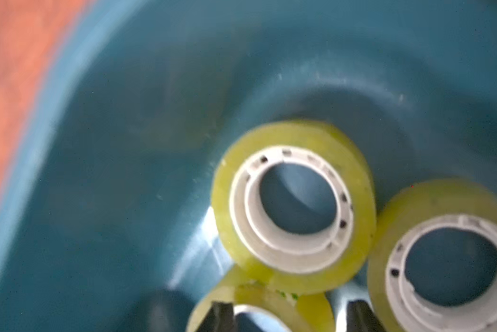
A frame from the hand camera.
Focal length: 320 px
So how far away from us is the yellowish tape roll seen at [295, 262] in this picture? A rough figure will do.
0.10 meters, roughly.

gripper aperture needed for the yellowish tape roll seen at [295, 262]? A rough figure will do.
That'd be about 0.05 meters.

